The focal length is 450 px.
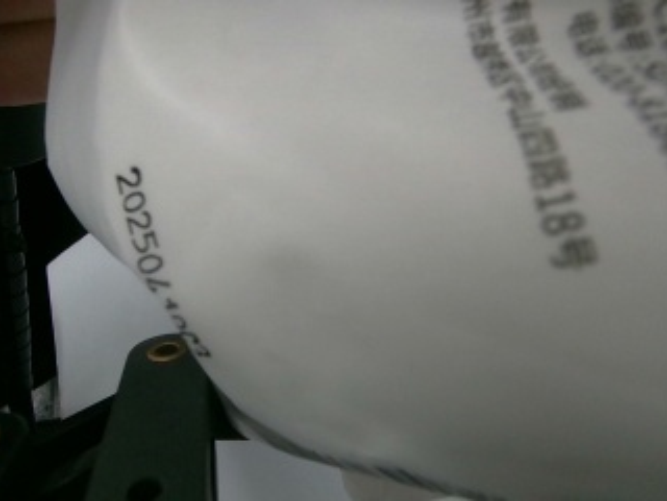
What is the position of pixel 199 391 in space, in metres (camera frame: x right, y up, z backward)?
(-0.023, -0.024, -0.077)

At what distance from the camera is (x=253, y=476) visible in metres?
0.168

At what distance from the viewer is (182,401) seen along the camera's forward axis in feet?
0.244

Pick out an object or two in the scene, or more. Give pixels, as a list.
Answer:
- pouch [422,241]

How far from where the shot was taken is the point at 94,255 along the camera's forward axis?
343 millimetres

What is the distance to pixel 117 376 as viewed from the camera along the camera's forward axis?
0.238 meters

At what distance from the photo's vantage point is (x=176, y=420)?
0.070m

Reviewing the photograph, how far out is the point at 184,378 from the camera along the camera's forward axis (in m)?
0.080

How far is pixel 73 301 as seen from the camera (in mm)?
308

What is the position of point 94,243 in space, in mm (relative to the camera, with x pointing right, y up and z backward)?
(-193, 6, -359)

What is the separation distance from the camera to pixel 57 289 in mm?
331
